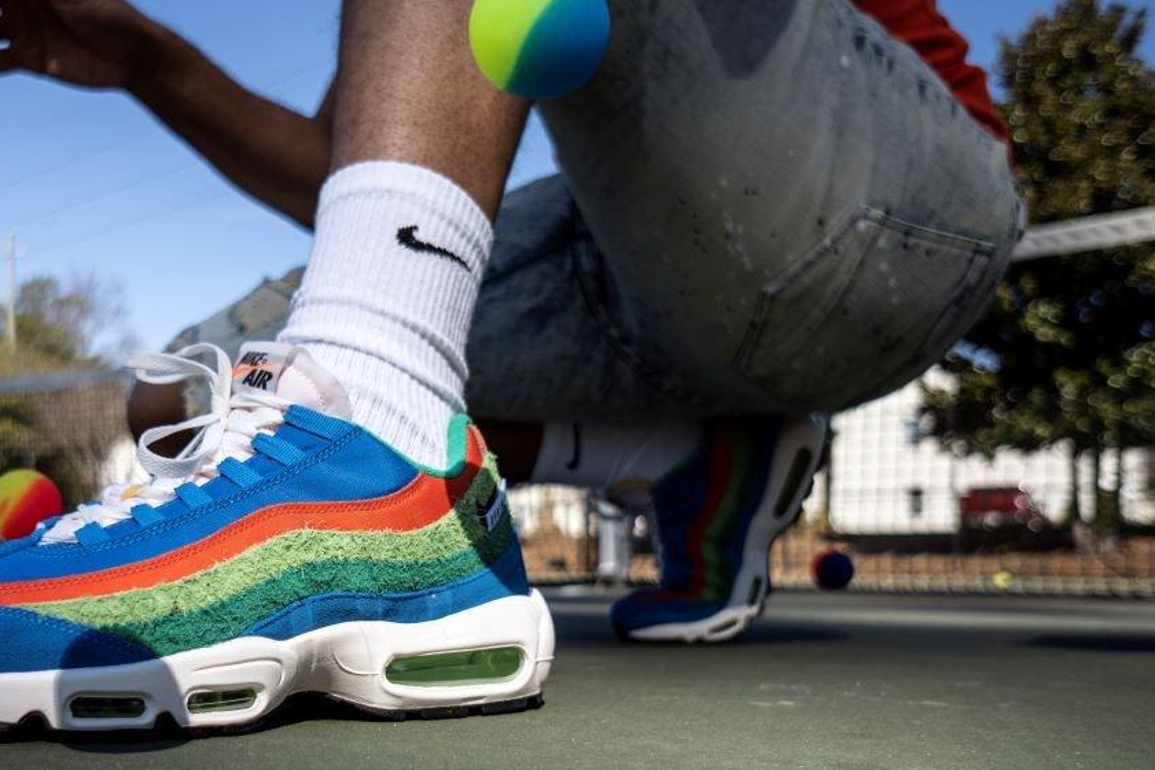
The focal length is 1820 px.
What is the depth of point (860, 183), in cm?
104.0
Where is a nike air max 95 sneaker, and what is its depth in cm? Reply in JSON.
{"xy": [223, 581], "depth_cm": 76.9}
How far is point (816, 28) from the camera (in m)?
1.027
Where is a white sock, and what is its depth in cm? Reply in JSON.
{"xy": [394, 299], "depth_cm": 84.9}
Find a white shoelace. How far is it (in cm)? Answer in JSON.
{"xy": [198, 452], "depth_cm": 81.8}
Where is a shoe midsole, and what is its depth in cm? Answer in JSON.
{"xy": [262, 677], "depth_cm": 76.3}
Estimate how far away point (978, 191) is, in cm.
109.9
